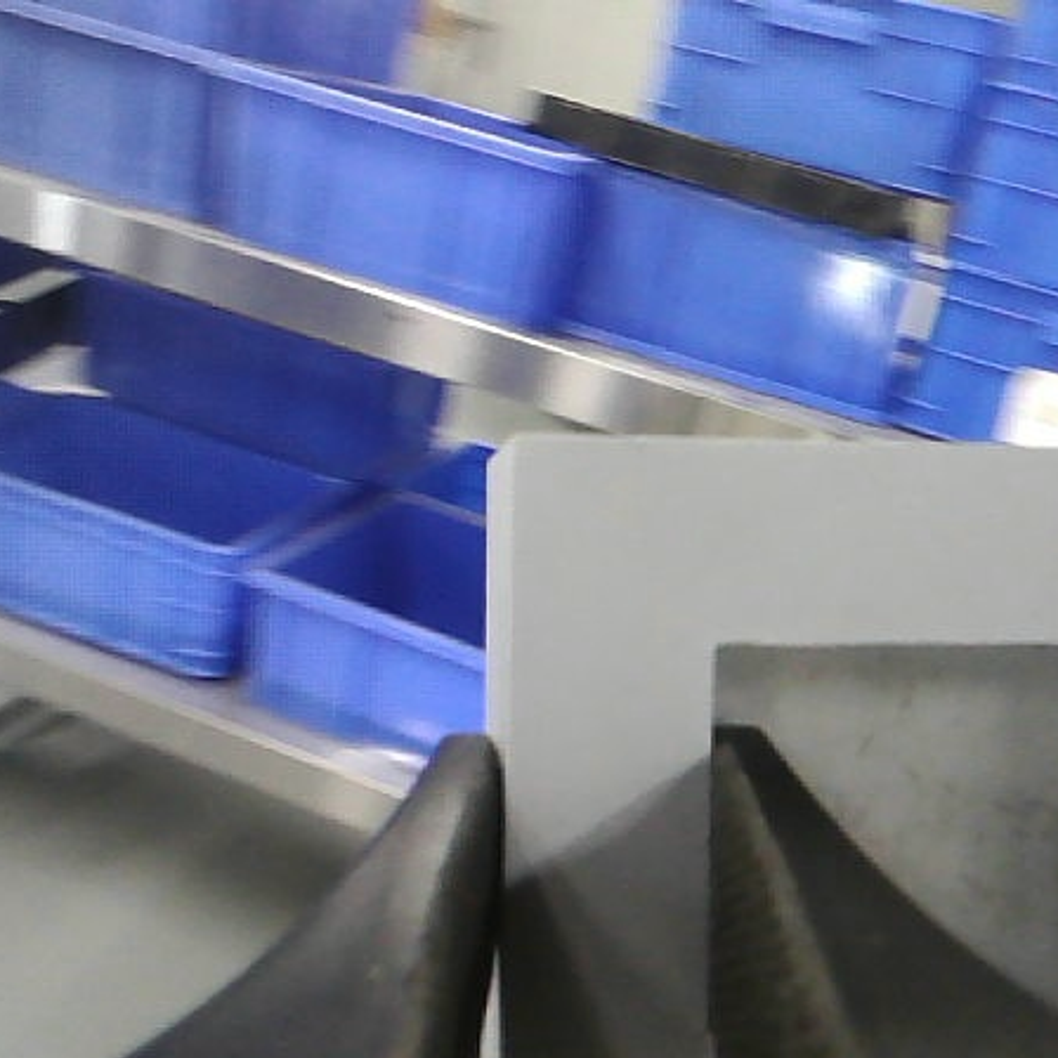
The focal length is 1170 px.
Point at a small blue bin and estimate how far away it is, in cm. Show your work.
Location: (421, 194)
Edge pixels: (217, 137), (578, 240)
Span in the image = √((578 - 217)² + (240 - 137)²) = 375 px
Actual span ≈ 35.7 cm
Depth = focal length × actual span / span in the image = 1170 × 35.7 / 375 = 111.4 cm
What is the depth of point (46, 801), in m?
1.65
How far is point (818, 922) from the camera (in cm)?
8.3
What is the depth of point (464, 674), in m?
1.18
